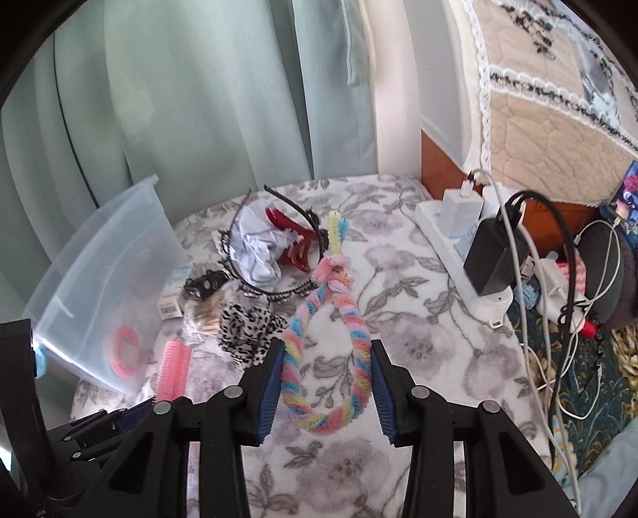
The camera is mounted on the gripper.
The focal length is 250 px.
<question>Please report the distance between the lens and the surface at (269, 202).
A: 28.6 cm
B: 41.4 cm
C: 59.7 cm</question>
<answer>A</answer>
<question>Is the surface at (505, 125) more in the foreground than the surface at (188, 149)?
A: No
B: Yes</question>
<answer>B</answer>
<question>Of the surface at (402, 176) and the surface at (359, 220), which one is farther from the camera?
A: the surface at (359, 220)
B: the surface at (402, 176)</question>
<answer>B</answer>
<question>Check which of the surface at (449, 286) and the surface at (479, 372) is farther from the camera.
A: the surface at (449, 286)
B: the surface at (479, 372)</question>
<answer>A</answer>
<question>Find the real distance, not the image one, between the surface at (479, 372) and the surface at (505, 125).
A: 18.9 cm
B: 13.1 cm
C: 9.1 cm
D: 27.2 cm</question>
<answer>D</answer>
